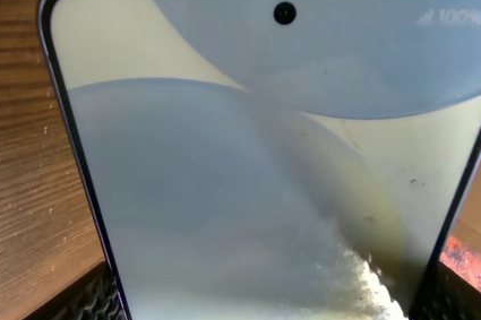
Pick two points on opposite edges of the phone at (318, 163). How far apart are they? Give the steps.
Actual size ≈ 7.6 cm
Edges: (77, 160), (476, 165)
Size in pixels = √((476 − 77)² + (165 − 160)²) = 399 px
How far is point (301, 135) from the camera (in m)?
0.066
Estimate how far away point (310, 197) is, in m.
0.074
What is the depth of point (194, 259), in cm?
8.3
